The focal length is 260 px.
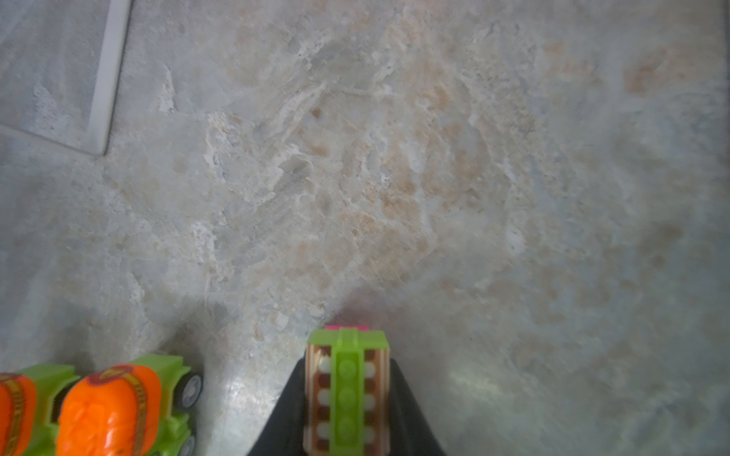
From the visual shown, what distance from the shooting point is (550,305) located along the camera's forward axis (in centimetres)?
9.9

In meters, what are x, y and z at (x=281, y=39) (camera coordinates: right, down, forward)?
(-0.031, -0.087, 0.127)

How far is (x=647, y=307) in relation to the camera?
0.312ft

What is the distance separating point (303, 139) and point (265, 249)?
0.05 metres

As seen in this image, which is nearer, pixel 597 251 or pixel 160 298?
pixel 597 251

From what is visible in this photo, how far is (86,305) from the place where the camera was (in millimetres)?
126

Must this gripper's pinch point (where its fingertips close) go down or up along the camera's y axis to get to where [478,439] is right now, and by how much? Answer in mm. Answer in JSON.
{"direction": "down", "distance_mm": 26}

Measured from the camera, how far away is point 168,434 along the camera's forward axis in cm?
10.1

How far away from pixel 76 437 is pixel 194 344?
0.04 metres

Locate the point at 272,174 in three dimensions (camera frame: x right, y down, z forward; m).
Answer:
(-0.034, -0.023, 0.120)

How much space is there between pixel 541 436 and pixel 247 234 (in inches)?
5.51

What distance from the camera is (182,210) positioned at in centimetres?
12.4

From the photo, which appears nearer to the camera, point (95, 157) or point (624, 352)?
point (624, 352)

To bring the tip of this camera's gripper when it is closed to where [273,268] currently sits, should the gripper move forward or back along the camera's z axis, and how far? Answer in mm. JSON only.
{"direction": "forward", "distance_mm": 21}

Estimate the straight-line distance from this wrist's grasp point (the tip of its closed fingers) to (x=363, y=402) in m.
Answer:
0.02

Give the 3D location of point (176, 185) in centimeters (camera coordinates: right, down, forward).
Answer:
(-8.3, -2.0, 12.6)

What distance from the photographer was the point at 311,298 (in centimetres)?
11.2

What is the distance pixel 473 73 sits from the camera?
11.3 cm

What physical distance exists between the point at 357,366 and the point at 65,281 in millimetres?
156

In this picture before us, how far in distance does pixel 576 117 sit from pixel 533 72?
2.5 cm

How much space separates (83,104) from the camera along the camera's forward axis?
139mm

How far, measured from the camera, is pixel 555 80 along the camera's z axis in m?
0.11

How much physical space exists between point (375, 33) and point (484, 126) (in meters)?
0.07

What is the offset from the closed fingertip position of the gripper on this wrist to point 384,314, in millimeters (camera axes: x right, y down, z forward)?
(17, -16, 13)

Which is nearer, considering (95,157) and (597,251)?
(597,251)
